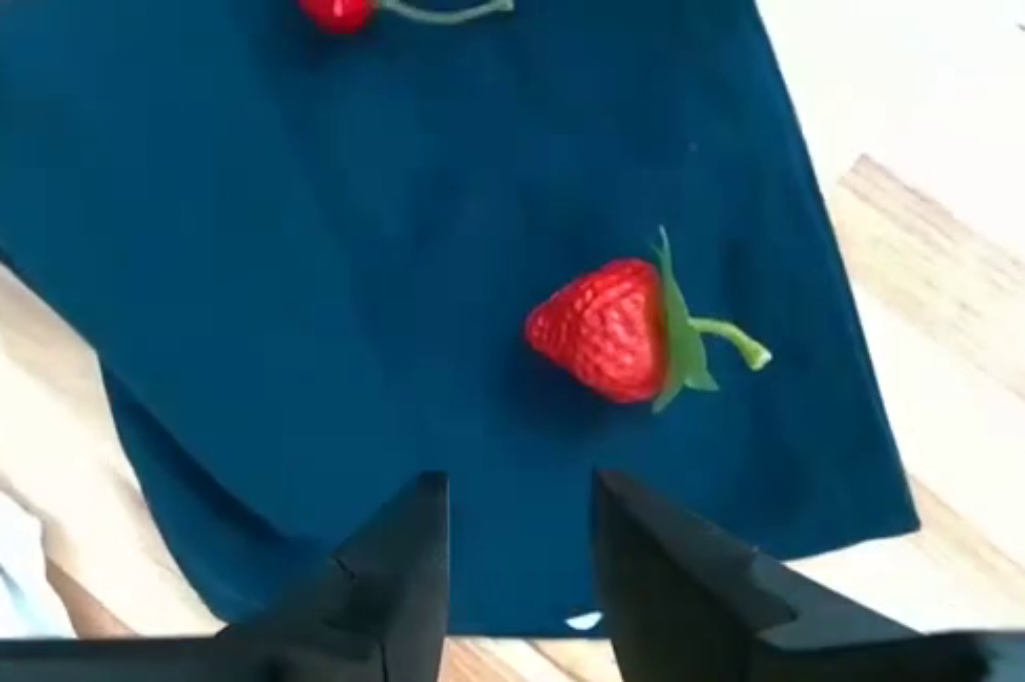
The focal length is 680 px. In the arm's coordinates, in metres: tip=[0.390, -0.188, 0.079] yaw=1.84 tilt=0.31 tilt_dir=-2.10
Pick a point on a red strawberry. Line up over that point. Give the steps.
Red strawberry: at (620, 332)
Going straight down, the gripper lands at: (564, 411)
Offset right in the picture ~ 0.013 m
Offset up in the picture ~ 0.022 m
Picture right, in the arm's axes = (cos(yaw), sin(yaw)) = (cos(1.84), sin(1.84)) = (-0.266, 0.964)
Picture up, in the arm's axes = (-sin(yaw), cos(yaw)) = (-0.964, -0.266)
Move = offset right * picture right + offset up * picture up = 0.013 * (-0.266, 0.964) + 0.022 * (-0.964, -0.266) = (-0.025, 0.007) m
Target = tip + move = (0.390, -0.188) + (-0.025, 0.007) = (0.365, -0.181) m
Distance to move = sqrt((-0.025)**2 + 0.007**2) = 0.026 m
Lined up before the move (within 0.02 m)? 0.026 >= 0.02, so no
